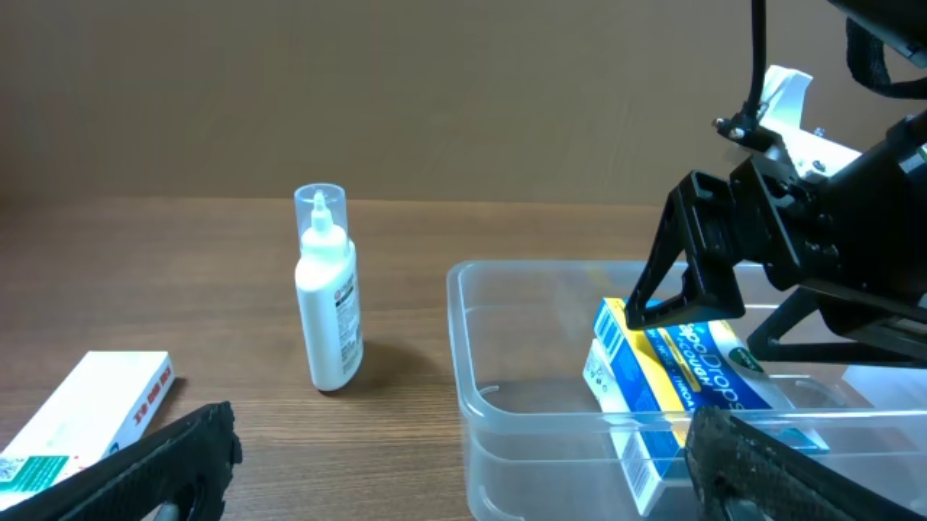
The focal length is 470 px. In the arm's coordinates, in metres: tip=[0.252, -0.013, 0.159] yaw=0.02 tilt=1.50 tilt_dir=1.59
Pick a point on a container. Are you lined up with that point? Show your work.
Container: at (539, 466)
Going straight down, the gripper lands: below the image
Gap right in the image ≈ 0.043 m
Gap up in the image ≈ 0.076 m
Image right, in the arm's axes = (cos(yaw), sin(yaw)) = (cos(0.02), sin(0.02)) = (1.000, 0.020)
Image up, in the arm's axes = (-sin(yaw), cos(yaw)) = (-0.020, 1.000)
Move = gap right · image right + gap up · image up = 0.043 · (1.000, 0.020) + 0.076 · (-0.020, 1.000) = (0.041, 0.077) m
New position = tip + move = (0.252, -0.013) + (0.041, 0.077) = (0.293, 0.064) m
Length of the move = √(0.041² + 0.077²) = 0.087 m
Lined up (within 0.02 m)? 0.087 ≥ 0.02, so no
